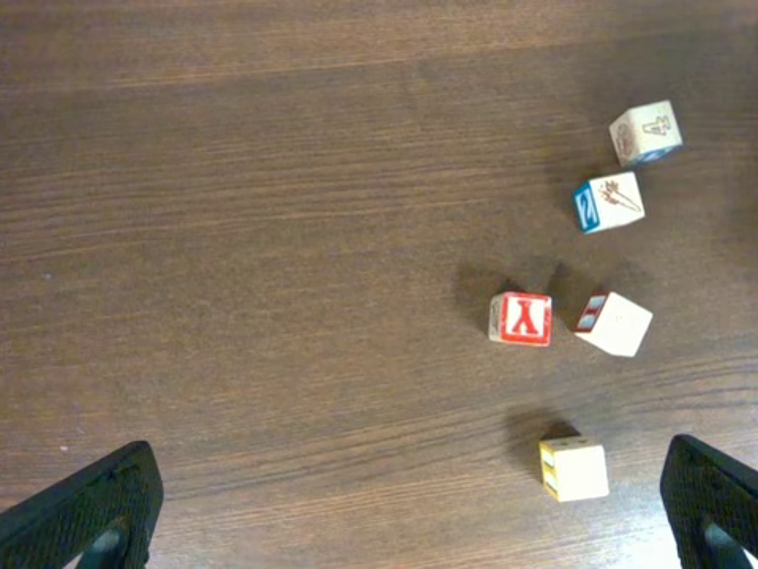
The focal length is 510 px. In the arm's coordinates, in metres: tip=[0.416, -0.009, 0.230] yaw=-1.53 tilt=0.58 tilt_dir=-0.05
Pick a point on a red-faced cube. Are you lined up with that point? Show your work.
Red-faced cube: at (520, 310)
Where the gripper would land: (391, 382)
Error right in the picture: about 0.077 m
Error up in the picture: about 0.046 m
Picture right, in the arm's axes = (cos(yaw), sin(yaw)) = (cos(-1.53), sin(-1.53)) = (0.041, -0.999)
Picture up, in the arm's axes = (-sin(yaw), cos(yaw)) = (0.999, 0.041)
Move = error right * picture right + error up * picture up = 0.077 * (0.041, -0.999) + 0.046 * (0.999, 0.041) = (0.049, -0.075) m
New position = tip + move = (0.416, -0.009) + (0.049, -0.075) = (0.465, -0.084) m
Distance to move = sqrt(0.049^2 + (-0.075)^2) = 0.090 m
Lined up (within 0.02 m)? 0.090 >= 0.02, so no
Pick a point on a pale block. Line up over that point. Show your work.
Pale block: at (608, 196)
Where the gripper would land: (391, 382)
Error right in the picture: about 0.135 m
Error up in the picture: about 0.119 m
Picture right, in the arm's axes = (cos(yaw), sin(yaw)) = (cos(-1.53), sin(-1.53)) = (0.041, -0.999)
Picture up, in the arm's axes = (-sin(yaw), cos(yaw)) = (0.999, 0.041)
Move = error right * picture right + error up * picture up = 0.135 * (0.041, -0.999) + 0.119 * (0.999, 0.041) = (0.124, -0.130) m
New position = tip + move = (0.416, -0.009) + (0.124, -0.130) = (0.540, -0.139) m
Distance to move = sqrt(0.124^2 + (-0.130)^2) = 0.180 m
Lined up before moving (within 0.02 m)? 0.180 >= 0.02, so no
